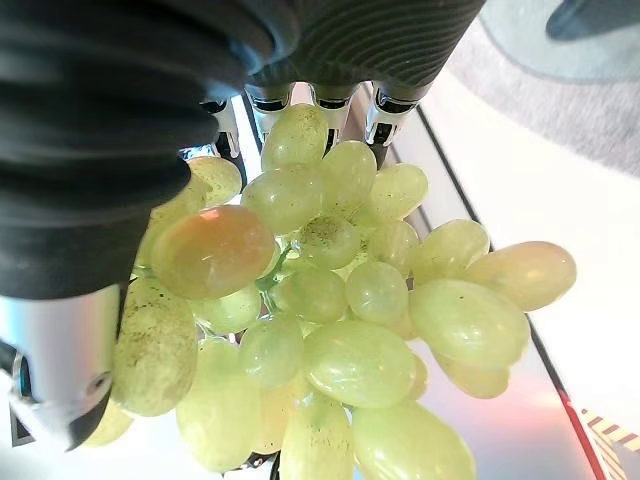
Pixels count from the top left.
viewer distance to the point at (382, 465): 8.0 cm
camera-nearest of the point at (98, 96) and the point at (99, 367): the point at (98, 96)
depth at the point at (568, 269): 10.5 cm
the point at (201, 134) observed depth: 6.4 cm
